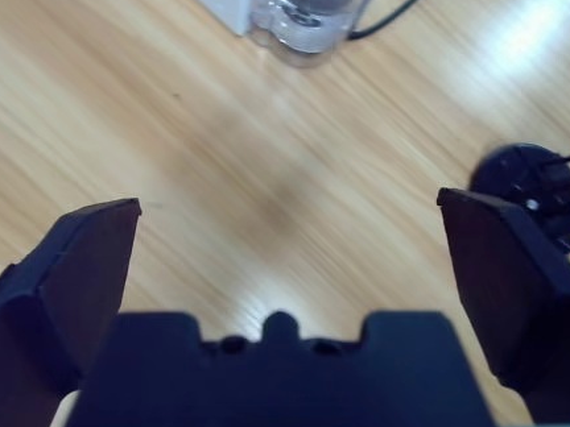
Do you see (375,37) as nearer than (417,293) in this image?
No

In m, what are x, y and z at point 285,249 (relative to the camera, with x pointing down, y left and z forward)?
(0.030, 0.000, 0.318)

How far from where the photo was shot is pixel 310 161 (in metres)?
0.331

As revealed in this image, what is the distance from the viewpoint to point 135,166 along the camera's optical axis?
0.309 meters

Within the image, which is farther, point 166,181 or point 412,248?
point 412,248

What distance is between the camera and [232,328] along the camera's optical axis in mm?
303

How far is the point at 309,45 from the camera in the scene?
30.9 cm

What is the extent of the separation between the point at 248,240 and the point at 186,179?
0.228ft

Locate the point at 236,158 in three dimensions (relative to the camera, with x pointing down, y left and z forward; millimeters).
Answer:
(-45, 40, 322)

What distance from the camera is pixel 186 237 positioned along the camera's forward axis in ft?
1.008

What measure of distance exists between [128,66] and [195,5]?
7.8 centimetres

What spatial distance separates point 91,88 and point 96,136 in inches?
1.56

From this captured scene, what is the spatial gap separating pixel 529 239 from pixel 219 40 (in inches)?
12.29

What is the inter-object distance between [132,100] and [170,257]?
0.428ft

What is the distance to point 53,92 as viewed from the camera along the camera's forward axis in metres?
0.307

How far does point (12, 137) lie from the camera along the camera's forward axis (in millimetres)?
297

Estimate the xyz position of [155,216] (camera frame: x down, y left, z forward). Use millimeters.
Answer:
(3, 102, 306)

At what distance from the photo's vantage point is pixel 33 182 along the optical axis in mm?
295

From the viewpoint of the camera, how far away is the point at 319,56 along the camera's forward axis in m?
0.326

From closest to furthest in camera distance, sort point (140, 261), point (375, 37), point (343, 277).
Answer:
point (140, 261) < point (343, 277) < point (375, 37)

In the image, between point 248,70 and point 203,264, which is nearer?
point 203,264

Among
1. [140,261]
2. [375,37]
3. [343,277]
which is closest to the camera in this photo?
[140,261]

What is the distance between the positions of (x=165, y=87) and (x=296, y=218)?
0.496ft
